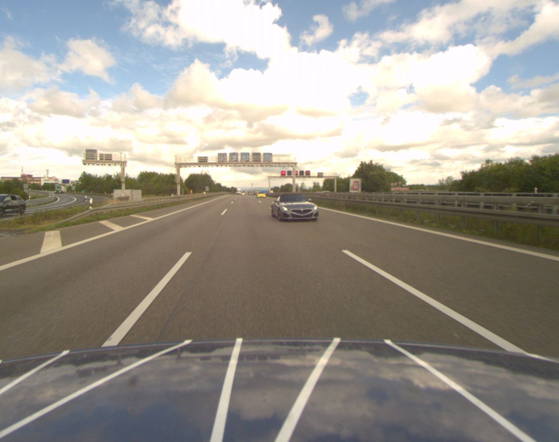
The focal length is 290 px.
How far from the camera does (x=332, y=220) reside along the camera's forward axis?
1568 centimetres

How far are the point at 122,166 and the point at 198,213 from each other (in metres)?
25.4

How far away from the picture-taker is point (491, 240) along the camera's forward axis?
9.44 metres

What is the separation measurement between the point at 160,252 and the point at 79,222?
1019 centimetres

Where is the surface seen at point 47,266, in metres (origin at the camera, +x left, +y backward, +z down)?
(5.59, -6.36, 1.10)

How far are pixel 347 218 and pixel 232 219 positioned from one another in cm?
639

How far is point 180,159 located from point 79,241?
126 ft

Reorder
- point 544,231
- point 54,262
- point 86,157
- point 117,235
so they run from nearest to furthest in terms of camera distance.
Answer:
point 544,231 < point 54,262 < point 117,235 < point 86,157

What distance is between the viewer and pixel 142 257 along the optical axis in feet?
23.6

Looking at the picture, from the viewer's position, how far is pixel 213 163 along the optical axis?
46.3m

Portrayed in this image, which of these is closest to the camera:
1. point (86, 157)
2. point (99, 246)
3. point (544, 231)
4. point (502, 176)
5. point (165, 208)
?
point (544, 231)

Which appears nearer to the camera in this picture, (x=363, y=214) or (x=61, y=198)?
(x=363, y=214)

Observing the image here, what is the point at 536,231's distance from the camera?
12.7 ft

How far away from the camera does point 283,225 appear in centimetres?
1384

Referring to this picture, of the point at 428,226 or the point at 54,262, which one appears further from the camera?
the point at 428,226

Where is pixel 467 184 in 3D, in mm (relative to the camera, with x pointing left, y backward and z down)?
(-50135, -86298, -10368)

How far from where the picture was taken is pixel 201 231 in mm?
11683

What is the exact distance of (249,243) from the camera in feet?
29.8

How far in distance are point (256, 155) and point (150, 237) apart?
129ft

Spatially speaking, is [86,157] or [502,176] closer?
[86,157]

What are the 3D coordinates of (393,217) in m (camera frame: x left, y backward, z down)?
(-5.93, -16.58, -0.27)

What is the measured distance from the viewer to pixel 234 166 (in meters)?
47.4

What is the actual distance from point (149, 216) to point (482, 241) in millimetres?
18481
